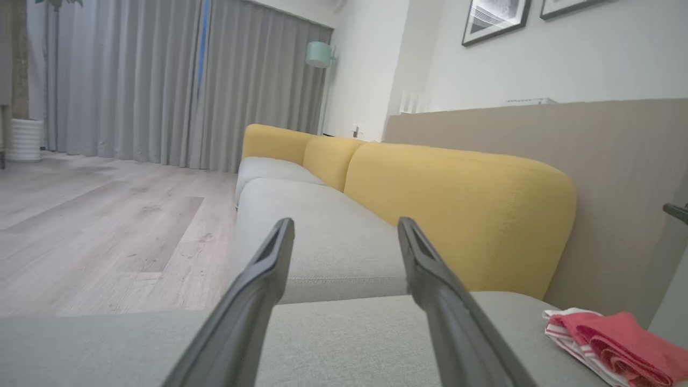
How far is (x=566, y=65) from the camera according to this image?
1.065 meters

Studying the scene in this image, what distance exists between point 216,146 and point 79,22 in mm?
1756

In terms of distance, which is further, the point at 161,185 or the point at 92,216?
the point at 161,185

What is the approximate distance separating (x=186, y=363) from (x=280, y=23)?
3886 mm

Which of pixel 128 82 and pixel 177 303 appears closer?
pixel 177 303

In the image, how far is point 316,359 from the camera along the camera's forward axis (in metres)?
0.284

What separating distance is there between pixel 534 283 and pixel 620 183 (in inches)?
13.97

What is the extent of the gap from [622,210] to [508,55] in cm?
103.4

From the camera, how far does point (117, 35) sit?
8.600ft

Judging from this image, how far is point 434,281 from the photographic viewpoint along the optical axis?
0.240 ft

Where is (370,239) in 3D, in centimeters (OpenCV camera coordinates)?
(7.6, 9.9, 75.4)

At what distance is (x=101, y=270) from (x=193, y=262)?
31.2 cm

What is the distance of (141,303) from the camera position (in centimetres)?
83.2

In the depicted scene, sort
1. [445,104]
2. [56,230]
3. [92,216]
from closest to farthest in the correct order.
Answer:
1. [56,230]
2. [92,216]
3. [445,104]

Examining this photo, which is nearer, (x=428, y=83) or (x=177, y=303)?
(x=177, y=303)

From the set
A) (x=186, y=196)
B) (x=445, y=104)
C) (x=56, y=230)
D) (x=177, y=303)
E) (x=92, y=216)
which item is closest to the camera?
(x=177, y=303)

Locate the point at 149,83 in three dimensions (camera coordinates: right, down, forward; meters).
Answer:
(-2.149, -1.347, 2.833)

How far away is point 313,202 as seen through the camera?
1.052 meters

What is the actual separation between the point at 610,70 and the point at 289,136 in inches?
91.23

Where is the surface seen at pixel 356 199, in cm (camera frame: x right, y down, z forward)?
(7.0, -3.2, 147.4)

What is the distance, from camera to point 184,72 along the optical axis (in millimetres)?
2919

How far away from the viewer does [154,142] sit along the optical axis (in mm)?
2981

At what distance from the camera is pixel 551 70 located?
1.116m
